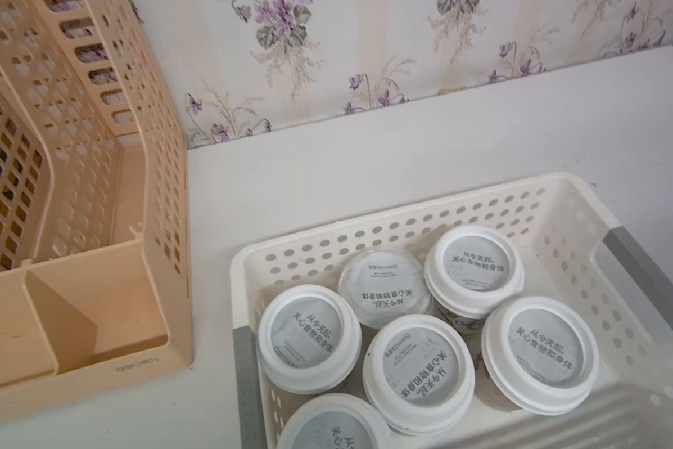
Considering only the vertical axis of the image, is the grey strip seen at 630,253 down or up from the basket seen at 667,413?
(A) down
(B) up
(B)
To reach the basket seen at 667,413, does the yogurt cup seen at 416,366 need to go left or right, judging by the image?
(A) right
(B) left
(A)
Versus the grey strip, is the yogurt cup further right or further left in the image?
(A) left
(B) right
(A)
With respect to the picture, does the yogurt cup head down or up to reach the grey strip?
(A) up
(B) down
(A)
